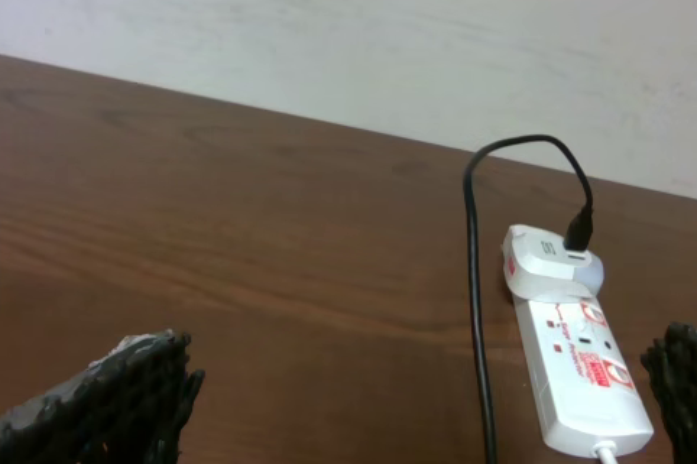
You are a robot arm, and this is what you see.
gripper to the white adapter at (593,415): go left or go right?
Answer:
Easy: right.
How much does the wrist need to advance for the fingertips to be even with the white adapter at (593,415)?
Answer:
The white adapter at (593,415): 0.121 m.
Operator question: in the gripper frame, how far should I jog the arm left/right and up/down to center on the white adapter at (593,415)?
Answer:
You'd move 0.104 m right and 0.151 m down.
